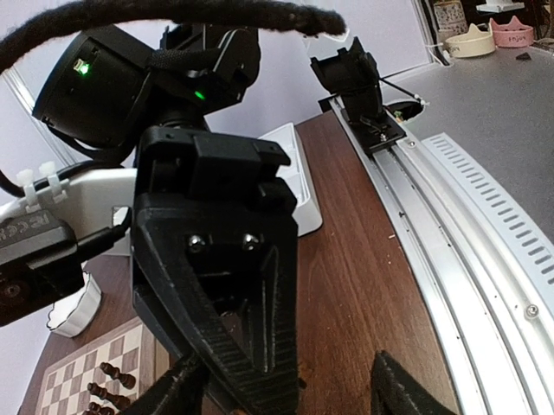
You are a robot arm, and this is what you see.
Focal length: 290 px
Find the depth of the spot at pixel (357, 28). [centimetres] 55.4
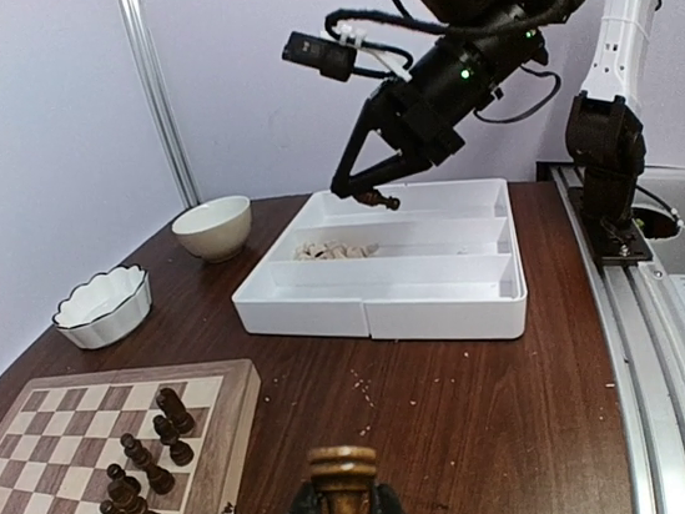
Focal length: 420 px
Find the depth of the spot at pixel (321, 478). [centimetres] 8.4
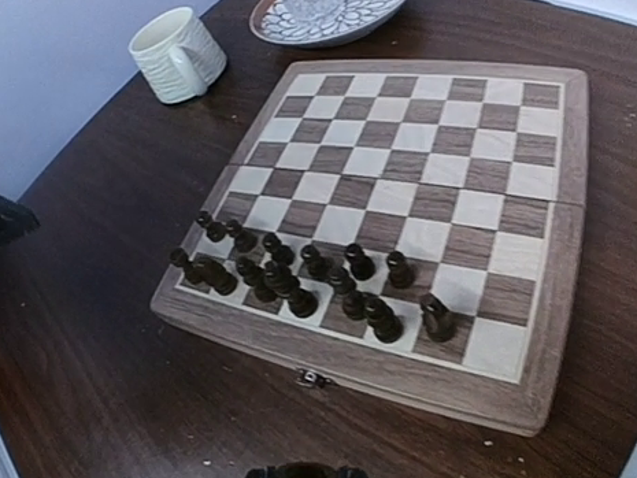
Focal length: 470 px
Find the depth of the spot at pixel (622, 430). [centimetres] 21.0
